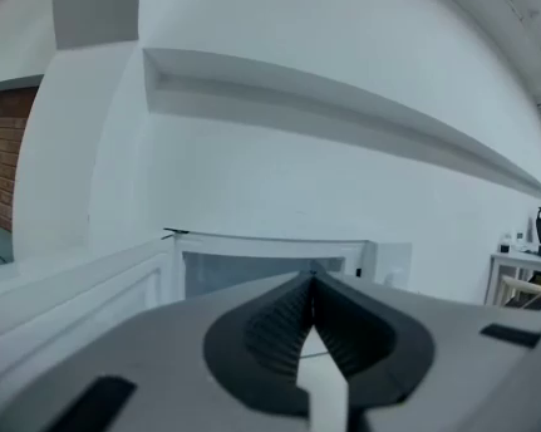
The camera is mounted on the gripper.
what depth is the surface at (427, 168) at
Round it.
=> Around 0.70 meters.
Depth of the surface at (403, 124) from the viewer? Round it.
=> Estimated at 0.65 meters.
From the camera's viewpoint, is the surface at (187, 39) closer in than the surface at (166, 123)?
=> yes
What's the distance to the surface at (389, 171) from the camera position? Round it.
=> 0.68 meters.
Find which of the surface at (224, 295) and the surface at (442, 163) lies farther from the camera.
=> The more distant is the surface at (442, 163).
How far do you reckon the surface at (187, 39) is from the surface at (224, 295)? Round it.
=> Straight line: 0.68 meters.
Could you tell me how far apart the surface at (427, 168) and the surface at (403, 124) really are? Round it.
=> approx 0.26 meters
